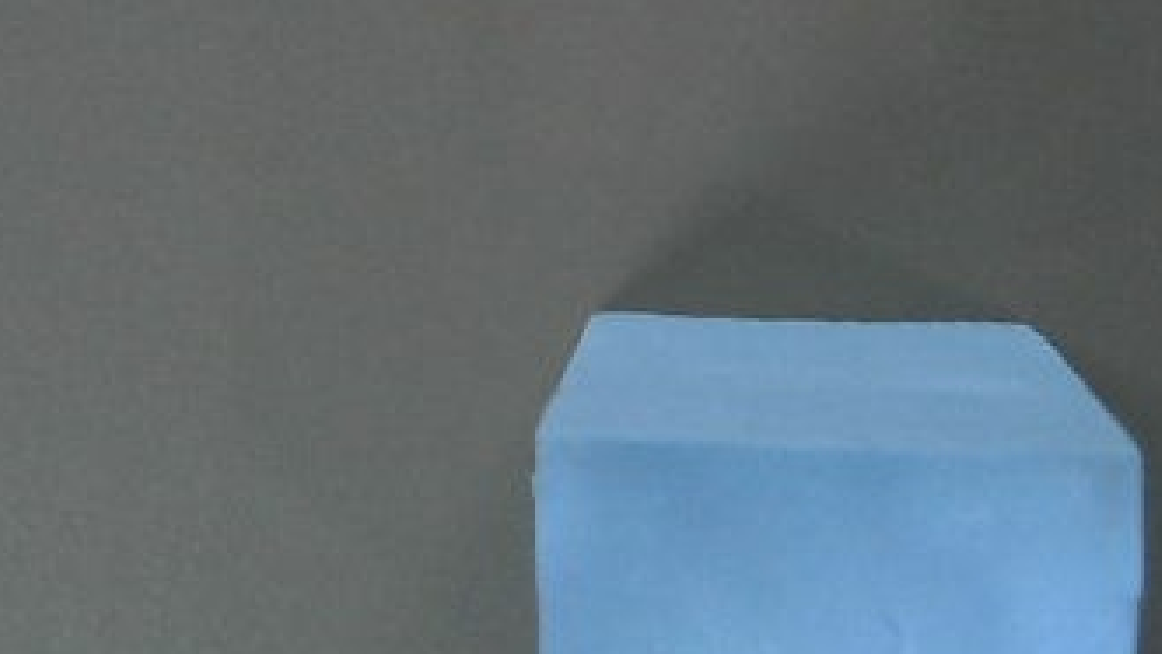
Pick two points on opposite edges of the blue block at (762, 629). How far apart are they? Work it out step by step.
Physical size ≈ 5.0 cm
Endpoints: (544, 629), (1135, 629)
Size in the image = 1135 − 544 = 591 px
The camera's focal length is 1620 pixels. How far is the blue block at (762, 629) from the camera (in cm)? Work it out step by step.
Depth = focal length × physical size / size in the image = 1620 × 5.0 / 591 = 13.7 cm
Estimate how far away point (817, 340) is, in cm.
18.7
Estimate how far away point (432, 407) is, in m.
0.21
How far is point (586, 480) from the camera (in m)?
0.14
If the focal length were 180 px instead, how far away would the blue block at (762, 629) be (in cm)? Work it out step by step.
Depth = focal length × physical size / size in the image = 180 × 5.0 / 591 = 1.5 cm
